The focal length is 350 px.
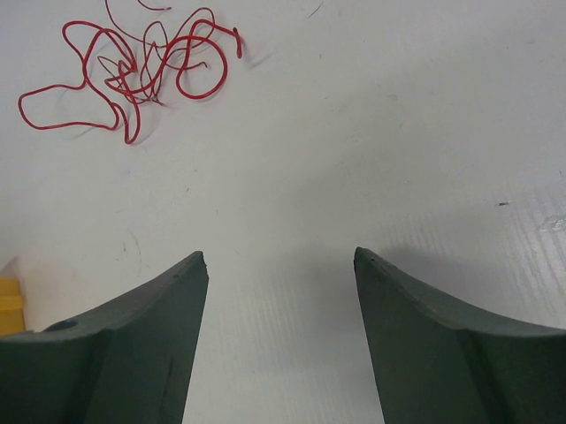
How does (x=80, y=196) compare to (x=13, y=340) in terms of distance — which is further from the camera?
(x=80, y=196)

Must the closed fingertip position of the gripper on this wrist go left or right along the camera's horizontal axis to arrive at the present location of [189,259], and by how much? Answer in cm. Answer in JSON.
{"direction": "left", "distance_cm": 3.5}

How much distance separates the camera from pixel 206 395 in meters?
0.24

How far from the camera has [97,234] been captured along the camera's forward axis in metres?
0.32

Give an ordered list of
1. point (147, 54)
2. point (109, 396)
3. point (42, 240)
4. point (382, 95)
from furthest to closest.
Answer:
point (42, 240)
point (147, 54)
point (382, 95)
point (109, 396)

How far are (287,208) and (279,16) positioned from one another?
144 millimetres

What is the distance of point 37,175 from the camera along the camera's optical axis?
15.38 inches

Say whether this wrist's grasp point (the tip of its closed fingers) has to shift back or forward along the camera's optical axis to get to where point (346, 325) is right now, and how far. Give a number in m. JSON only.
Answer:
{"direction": "forward", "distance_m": 0.051}

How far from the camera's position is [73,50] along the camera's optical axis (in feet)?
1.26

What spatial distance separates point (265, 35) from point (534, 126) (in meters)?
0.19

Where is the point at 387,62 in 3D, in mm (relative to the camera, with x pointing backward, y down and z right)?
(-207, -94, 63)

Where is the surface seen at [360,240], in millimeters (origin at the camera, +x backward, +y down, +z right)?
(-202, 14, 45)

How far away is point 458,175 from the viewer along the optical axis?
0.595 feet

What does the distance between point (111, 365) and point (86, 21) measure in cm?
44.0

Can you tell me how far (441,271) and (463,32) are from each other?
0.434 ft

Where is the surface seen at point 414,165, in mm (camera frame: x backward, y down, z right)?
(-193, -29, 73)

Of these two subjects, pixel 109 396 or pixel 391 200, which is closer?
pixel 109 396

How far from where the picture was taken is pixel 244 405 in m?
0.23

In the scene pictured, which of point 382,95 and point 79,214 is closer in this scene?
point 382,95

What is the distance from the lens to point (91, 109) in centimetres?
35.3

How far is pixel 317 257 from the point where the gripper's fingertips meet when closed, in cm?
6.9

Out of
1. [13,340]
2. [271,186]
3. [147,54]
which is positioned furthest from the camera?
[147,54]

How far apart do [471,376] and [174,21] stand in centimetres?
34.6

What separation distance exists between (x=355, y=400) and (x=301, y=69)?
0.694 ft

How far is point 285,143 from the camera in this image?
0.23 meters

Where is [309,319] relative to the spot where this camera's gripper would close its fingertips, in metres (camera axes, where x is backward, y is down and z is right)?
(-0.062, 0.045, 0.017)

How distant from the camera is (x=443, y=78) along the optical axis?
0.626ft
